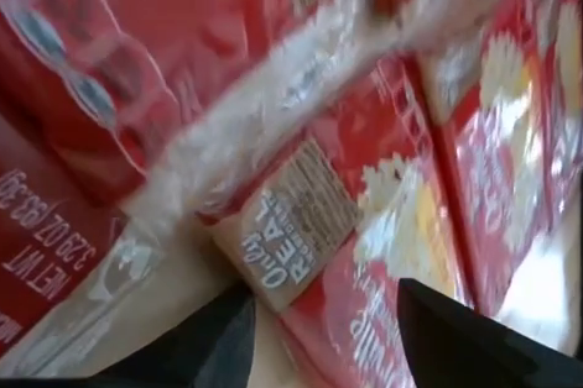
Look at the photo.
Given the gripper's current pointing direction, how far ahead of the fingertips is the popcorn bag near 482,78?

The popcorn bag near 482,78: 9.8 cm.

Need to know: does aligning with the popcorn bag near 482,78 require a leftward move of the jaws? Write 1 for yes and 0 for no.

0

